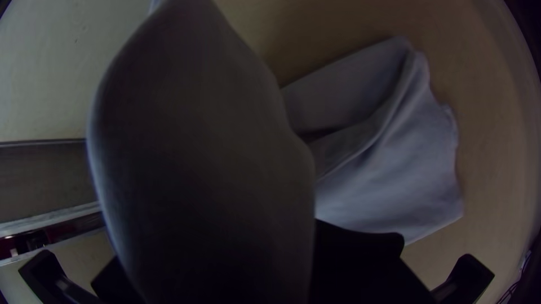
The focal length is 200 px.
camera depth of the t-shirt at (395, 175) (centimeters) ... 15.3
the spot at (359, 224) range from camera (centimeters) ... 15.4
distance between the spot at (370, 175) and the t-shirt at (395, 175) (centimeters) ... 3.6
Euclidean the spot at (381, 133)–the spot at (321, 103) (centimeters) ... 6.6
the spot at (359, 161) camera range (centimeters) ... 14.1
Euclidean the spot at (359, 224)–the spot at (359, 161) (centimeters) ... 6.2
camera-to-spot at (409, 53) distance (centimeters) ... 13.6
